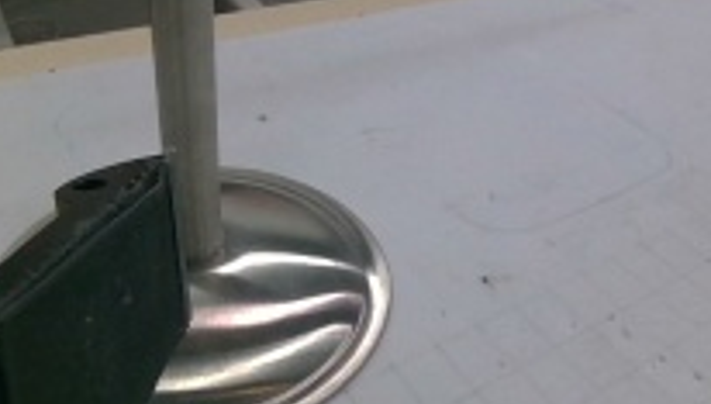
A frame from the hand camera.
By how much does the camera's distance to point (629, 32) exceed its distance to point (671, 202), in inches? 6.4 inches farther.
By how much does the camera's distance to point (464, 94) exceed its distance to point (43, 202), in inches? 3.7 inches farther.
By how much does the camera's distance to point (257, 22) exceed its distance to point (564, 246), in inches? 6.4 inches farther.
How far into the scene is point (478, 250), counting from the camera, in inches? About 12.8 inches.
